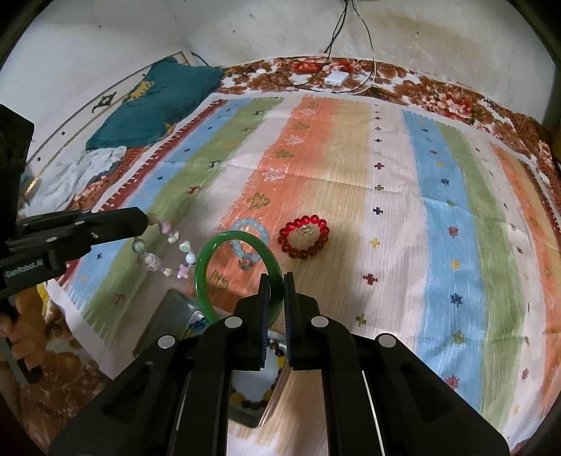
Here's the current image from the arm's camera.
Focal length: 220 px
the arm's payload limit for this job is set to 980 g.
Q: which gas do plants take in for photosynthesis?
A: carbon dioxide
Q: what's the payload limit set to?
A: 980 g
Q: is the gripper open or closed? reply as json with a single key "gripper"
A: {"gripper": "closed"}
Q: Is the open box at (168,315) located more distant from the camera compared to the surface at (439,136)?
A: nope
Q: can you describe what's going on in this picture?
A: a black gripper is reaching over a bed with striped, star-patterned bedding, with a green ring at its fingertips. a few beaded bracelets lie on the bed, and more beads sit in an open box below the gripper. there's a teal pillow and a pale cloth off to the left.
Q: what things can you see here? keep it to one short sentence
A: i can see a green ring, red, blue and pale beaded bracelets, an open box with beads in it, a teal pillow, a pale cloth and some cables.
